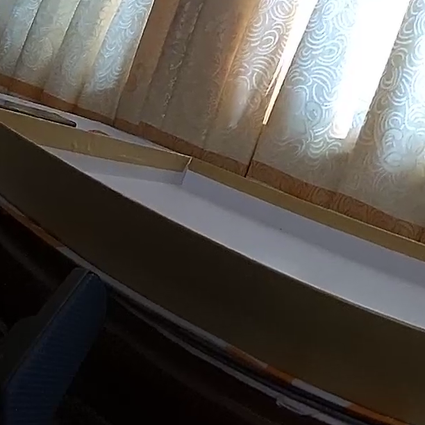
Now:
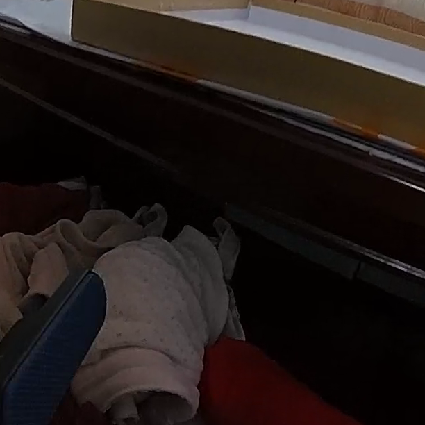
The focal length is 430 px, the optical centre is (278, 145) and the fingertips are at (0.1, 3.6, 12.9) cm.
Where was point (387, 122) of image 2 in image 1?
[312, 358]
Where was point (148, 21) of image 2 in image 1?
[33, 158]
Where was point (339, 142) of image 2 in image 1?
[235, 379]
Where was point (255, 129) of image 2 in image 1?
[115, 336]
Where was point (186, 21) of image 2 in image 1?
[72, 170]
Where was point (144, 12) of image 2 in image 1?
[31, 146]
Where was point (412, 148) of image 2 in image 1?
[345, 404]
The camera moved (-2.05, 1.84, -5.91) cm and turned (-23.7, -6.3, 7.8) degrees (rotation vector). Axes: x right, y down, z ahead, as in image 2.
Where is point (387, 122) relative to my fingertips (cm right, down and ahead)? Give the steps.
Match in image 1: (312, 358)
Lens distortion: too large to triangulate
Estimated depth: about 17.9 cm
Right of the camera: about 4.7 cm
Down from the camera: about -1.0 cm
Offset = (right, down, depth) - fingertips = (4.7, -1.0, 17.9) - (0.1, 3.6, 12.9) = (4.6, -4.6, 5.0) cm
Between the fingers? no
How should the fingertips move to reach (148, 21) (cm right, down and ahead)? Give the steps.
Match in image 1: (33, 158)
Lens distortion: too large to triangulate
Estimated depth: about 21.9 cm
Right of the camera: about -7.0 cm
Down from the camera: about -6.7 cm
Offset = (right, down, depth) - fingertips = (-7.0, -6.7, 21.9) - (0.1, 3.6, 12.9) = (-7.1, -10.3, 9.0) cm
Between the fingers? no
